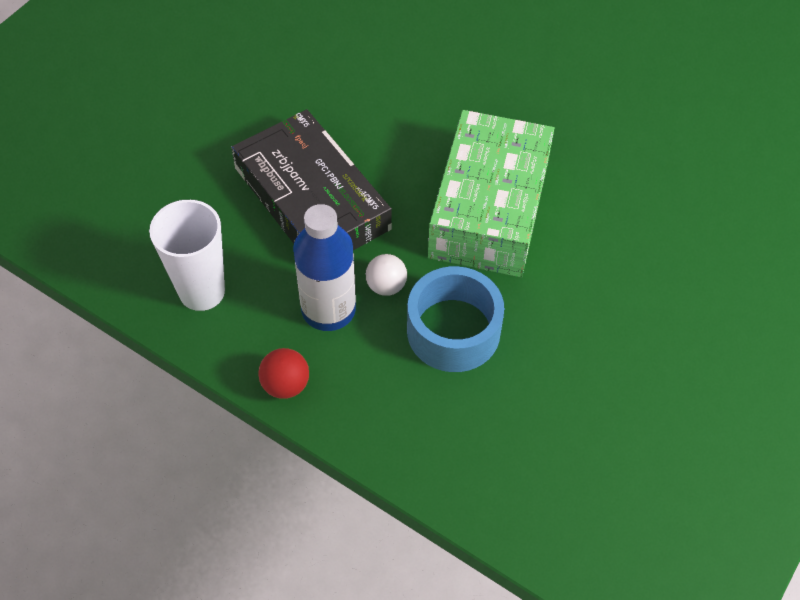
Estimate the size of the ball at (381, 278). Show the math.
Real size ≈ 4.1 cm
Opposite edges: (372, 289), (400, 260)
Apparent size = √((400 − 372)² + (289 − 260)²) = 40 px
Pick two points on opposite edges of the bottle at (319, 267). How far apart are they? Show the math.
Real size ≈ 5.4 cm
Opposite edges: (296, 269), (353, 265)
Apparent size = √((353 − 296)² + (269 − 265)²) = 57 px
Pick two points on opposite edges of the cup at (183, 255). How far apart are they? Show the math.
Real size ≈ 6.0 cm
Opposite edges: (160, 257), (222, 253)
Apparent size = √((222 − 160)² + (257 − 253)²) = 62 px
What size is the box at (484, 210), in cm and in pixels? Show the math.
Real size ≈ 17.0 cm
Opposite edges: (472, 266), (505, 118)
Apparent size = √((505 − 472)² + (266 − 118)²) = 152 px
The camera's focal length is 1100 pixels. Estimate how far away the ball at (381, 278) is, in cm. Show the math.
Depth = focal length × real size ÷ apparent size = 1100 × 4.1 ÷ 40 = 112.8 cm
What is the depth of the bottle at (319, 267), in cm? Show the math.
Depth = focal length × real size ÷ apparent size = 1100 × 5.4 ÷ 57 = 104.2 cm
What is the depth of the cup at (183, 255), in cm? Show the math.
Depth = focal length × real size ÷ apparent size = 1100 × 6.0 ÷ 62 = 106.5 cm
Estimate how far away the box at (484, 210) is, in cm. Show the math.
Depth = focal length × real size ÷ apparent size = 1100 × 17.0 ÷ 152 = 123.0 cm
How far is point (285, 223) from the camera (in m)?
1.173
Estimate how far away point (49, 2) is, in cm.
138.1
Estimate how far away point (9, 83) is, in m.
1.307
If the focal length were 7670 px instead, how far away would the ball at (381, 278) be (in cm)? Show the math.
Depth = focal length × real size ÷ apparent size = 7670 × 4.1 ÷ 40 = 786.2 cm
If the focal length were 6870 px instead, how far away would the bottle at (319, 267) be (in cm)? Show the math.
Depth = focal length × real size ÷ apparent size = 6870 × 5.4 ÷ 57 = 650.8 cm
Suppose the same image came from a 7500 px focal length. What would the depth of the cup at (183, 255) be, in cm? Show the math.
Depth = focal length × real size ÷ apparent size = 7500 × 6.0 ÷ 62 = 725.8 cm
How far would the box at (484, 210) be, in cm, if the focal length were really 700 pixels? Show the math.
Depth = focal length × real size ÷ apparent size = 700 × 17.0 ÷ 152 = 78.3 cm
